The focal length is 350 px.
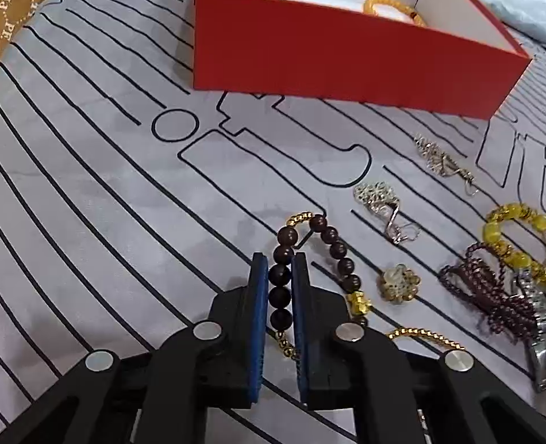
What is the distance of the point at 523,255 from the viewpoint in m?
0.181

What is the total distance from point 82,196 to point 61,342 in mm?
69

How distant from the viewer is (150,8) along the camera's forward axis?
0.763ft

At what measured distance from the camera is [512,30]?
37.4 centimetres

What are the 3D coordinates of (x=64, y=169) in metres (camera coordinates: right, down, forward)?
(-0.106, -0.023, 0.156)

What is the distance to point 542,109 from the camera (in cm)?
27.3

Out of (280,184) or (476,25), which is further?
(476,25)

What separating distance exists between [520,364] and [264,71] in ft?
0.742

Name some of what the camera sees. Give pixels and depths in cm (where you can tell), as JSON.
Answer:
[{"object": "dark bead bracelet", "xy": [338, 251]}, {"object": "orange bracelet", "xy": [387, 1]}, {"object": "purple bead strand", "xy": [488, 291]}, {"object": "red box", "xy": [335, 62], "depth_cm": 18.8}]

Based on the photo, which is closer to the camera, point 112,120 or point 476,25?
point 112,120

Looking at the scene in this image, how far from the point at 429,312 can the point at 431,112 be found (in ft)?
0.482

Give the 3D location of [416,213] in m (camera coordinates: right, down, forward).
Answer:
(0.079, -0.003, 0.185)

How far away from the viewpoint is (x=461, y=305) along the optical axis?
0.163 m

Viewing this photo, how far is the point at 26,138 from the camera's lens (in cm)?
15.7

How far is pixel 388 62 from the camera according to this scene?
18.8 centimetres

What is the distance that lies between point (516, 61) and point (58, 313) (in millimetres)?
305

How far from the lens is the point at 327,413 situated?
130 millimetres

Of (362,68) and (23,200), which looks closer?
(23,200)
